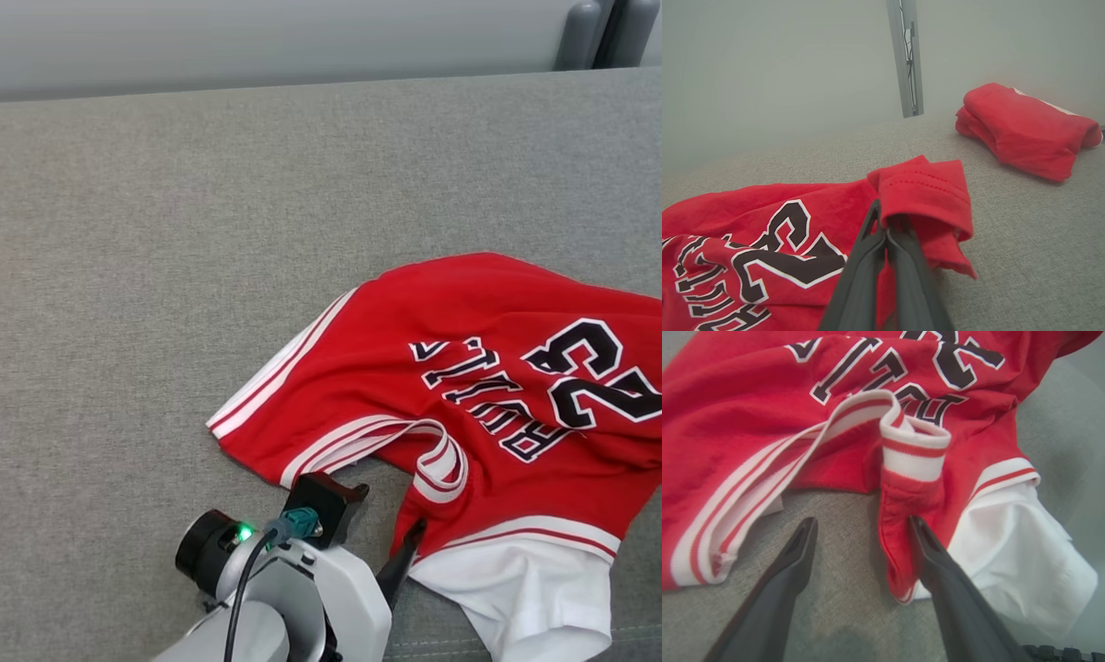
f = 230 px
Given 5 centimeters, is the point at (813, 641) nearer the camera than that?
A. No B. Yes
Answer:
A
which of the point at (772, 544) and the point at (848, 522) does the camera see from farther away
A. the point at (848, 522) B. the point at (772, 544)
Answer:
A
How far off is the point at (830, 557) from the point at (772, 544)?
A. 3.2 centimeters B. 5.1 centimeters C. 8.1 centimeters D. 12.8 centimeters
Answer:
A
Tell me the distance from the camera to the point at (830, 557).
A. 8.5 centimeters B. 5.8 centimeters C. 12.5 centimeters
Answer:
C
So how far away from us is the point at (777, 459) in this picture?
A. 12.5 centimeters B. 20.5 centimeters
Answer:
A
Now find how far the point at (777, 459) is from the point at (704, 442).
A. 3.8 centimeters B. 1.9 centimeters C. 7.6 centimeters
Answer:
A
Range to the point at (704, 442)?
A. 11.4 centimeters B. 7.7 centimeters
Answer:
A
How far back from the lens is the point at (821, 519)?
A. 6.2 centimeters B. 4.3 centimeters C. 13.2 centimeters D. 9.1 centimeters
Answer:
C
